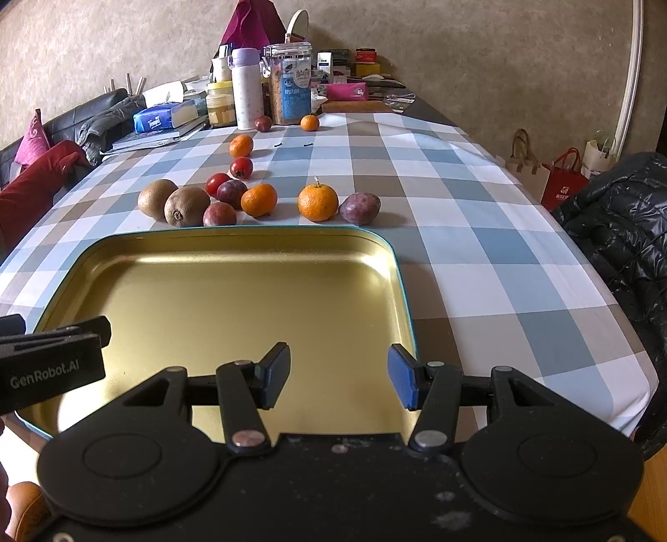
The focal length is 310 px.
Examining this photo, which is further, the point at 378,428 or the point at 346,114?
the point at 346,114

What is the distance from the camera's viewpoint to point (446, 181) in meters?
0.41

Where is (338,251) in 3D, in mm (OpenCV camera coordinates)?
(-3, -19, 274)

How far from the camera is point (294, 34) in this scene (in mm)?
762

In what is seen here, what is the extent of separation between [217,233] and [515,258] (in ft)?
0.95

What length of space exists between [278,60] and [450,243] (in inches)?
20.31

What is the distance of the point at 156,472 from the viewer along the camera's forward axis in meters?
0.04

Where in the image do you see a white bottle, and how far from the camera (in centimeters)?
(247, 88), 55.2 centimeters

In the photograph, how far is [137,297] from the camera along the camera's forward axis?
0.24 meters

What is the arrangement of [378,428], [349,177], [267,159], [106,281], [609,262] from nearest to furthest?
[378,428], [106,281], [349,177], [267,159], [609,262]

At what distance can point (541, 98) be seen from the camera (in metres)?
1.44

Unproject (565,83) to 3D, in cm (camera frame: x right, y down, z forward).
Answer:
(145.0, -123.5, 133.5)

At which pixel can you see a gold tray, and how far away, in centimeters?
[217, 300], 24.1 centimeters

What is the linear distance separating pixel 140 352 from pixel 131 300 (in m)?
0.06

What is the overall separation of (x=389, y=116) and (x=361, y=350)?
1.912ft

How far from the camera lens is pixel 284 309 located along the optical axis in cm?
23.6

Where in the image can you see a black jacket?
[617, 234]

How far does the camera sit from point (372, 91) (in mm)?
984

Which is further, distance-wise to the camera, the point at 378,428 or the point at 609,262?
the point at 609,262

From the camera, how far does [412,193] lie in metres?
0.38
